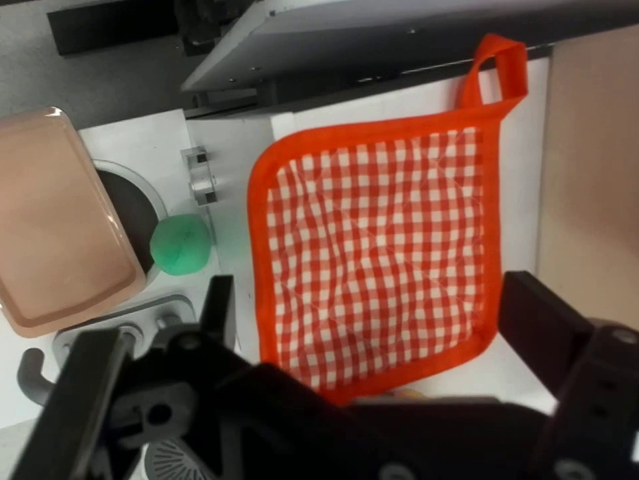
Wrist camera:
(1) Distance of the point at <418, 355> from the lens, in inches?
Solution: 8.1 inches.
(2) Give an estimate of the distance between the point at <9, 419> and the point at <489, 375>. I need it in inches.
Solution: 21.3 inches.
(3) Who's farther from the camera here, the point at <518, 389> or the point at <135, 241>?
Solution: The point at <135, 241>.
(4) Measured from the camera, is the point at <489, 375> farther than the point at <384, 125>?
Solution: Yes.
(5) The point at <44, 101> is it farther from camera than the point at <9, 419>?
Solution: Yes.
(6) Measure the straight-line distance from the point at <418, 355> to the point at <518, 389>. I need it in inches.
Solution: 2.4 inches.
